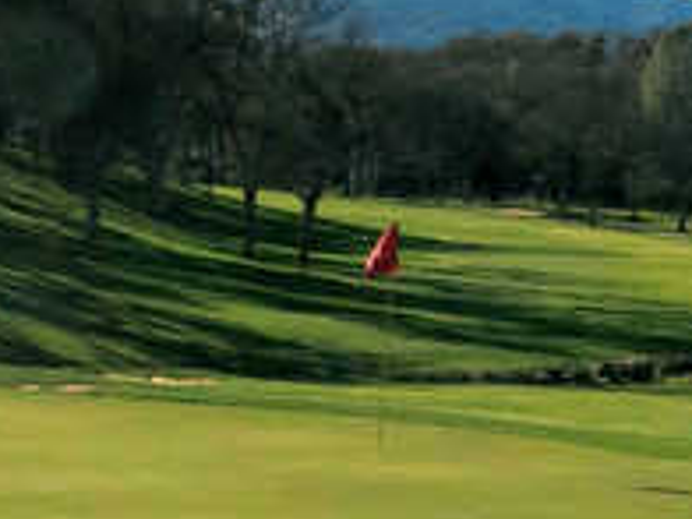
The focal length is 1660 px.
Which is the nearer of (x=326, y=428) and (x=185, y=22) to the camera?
(x=326, y=428)

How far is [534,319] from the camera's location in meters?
59.5

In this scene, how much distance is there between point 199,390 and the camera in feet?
80.9

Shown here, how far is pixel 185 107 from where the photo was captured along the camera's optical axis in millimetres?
79800

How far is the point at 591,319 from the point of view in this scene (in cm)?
6040

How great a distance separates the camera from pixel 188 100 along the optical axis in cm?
7732

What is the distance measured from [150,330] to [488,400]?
1978 cm

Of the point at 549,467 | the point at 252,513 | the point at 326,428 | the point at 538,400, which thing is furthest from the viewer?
the point at 538,400

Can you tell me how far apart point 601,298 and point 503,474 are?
54160 mm

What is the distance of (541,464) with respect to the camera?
17062mm

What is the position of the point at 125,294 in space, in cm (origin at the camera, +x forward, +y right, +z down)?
(5683, -741, 121)

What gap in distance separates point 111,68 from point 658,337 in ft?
82.8

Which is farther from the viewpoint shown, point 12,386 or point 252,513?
point 12,386

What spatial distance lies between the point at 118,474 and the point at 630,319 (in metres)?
47.6

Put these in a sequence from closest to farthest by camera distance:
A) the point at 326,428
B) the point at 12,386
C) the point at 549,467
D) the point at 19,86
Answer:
the point at 549,467, the point at 326,428, the point at 12,386, the point at 19,86

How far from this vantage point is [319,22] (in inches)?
3088

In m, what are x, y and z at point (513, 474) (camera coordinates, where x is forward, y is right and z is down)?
(16.00, 1.63, 2.10)

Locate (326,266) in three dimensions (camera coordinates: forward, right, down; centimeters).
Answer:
(7816, -87, 34)

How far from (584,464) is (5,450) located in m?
5.89

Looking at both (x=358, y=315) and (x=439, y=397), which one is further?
(x=358, y=315)

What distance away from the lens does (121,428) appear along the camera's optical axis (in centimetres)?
1872

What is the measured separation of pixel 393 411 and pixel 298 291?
1657 inches

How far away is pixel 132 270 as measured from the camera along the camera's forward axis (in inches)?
2559
